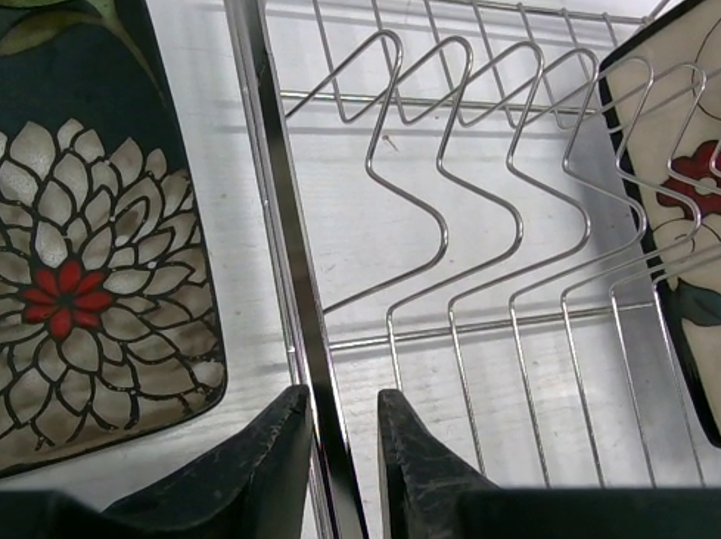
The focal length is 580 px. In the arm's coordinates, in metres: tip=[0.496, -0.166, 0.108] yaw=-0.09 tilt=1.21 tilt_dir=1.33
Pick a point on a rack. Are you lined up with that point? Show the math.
Rack: pixel (481, 311)
Where the gripper would land, going straight down: (263, 439)
Error right in the picture ≈ 0.102 m
Error up in the picture ≈ 0.066 m
Picture right, in the arm's axes = (cos(yaw), sin(yaw)) = (cos(-0.09), sin(-0.09)) = (0.996, -0.090)
Picture up, in the arm's axes = (-sin(yaw), cos(yaw)) = (0.090, 0.996)
Move = error right · picture right + error up · picture up = 0.102 · (0.996, -0.090) + 0.066 · (0.090, 0.996) = (0.108, 0.057) m
Goal = tip + move = (0.496, -0.166) + (0.108, 0.057) = (0.604, -0.109) m
Length of the move = √(0.108² + 0.057²) = 0.122 m
Lined up (within 0.02 m)? 0.122 ≥ 0.02, so no
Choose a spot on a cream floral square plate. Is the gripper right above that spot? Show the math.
Cream floral square plate: pixel (61, 330)
Where the gripper would land, going straight down: (263, 439)
Error right in the picture ≈ -0.077 m
Error up in the picture ≈ 0.033 m
Picture right, in the arm's axes = (cos(yaw), sin(yaw)) = (cos(-0.09), sin(-0.09)) = (0.996, -0.090)
Picture up, in the arm's axes = (-sin(yaw), cos(yaw)) = (0.090, 0.996)
Move = error right · picture right + error up · picture up = -0.077 · (0.996, -0.090) + 0.033 · (0.090, 0.996) = (-0.074, 0.040) m
Goal = tip + move = (0.496, -0.166) + (-0.074, 0.040) = (0.422, -0.126) m
Length of the move = √((-0.074)² + 0.040²) = 0.084 m
Lined up (within 0.02 m)? 0.084 ≥ 0.02, so no
